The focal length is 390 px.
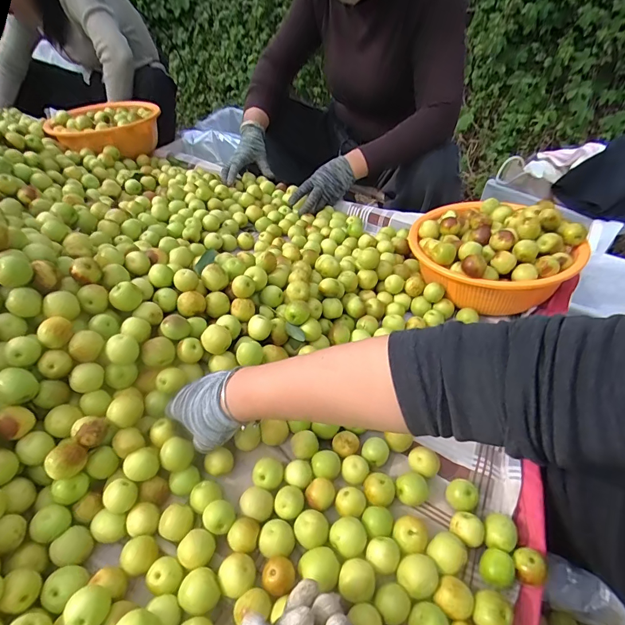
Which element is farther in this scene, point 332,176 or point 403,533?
point 332,176

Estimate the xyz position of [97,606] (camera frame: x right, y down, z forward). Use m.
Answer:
(-0.171, 0.234, 0.302)

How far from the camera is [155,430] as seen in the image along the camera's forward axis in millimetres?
418

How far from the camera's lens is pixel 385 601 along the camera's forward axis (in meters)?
0.32

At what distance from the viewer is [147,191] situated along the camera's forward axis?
0.87 meters

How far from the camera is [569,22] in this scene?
1.66 meters

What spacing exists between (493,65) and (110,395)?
207.0cm

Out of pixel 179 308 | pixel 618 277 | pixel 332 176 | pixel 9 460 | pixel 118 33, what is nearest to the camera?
pixel 9 460

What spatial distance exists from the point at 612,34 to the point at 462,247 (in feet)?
5.71

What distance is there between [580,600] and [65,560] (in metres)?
0.57

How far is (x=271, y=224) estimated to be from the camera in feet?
2.57

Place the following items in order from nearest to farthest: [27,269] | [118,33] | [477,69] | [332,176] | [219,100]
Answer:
[27,269]
[332,176]
[118,33]
[477,69]
[219,100]

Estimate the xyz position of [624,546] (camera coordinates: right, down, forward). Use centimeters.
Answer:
(30.0, 22.5, 36.4)

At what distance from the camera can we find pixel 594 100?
66.41 inches

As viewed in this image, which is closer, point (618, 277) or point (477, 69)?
point (618, 277)

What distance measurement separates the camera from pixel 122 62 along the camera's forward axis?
3.828ft

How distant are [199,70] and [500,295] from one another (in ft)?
7.50

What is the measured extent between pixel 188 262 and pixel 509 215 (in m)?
0.53

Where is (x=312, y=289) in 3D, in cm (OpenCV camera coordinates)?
(0.0, -3.4, 60.0)

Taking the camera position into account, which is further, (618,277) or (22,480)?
(618,277)

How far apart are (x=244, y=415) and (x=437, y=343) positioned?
17.8cm

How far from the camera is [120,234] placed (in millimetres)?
648

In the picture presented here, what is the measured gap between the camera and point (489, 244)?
0.59m
